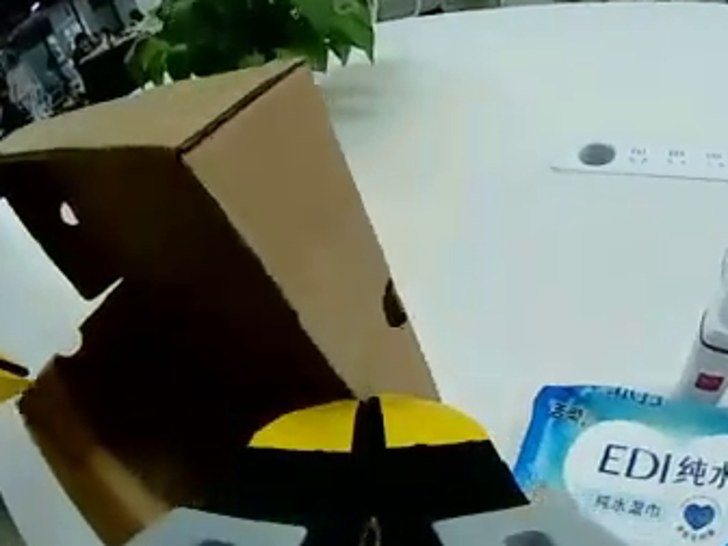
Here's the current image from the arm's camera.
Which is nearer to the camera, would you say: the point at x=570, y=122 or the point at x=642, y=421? The point at x=642, y=421.
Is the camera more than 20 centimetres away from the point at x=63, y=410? Yes.
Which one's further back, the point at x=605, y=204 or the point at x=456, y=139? The point at x=456, y=139.
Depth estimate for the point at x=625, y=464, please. About 18.4 centimetres.
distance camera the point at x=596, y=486 About 18.2 centimetres.
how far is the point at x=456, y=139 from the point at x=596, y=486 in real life About 42.5 centimetres.
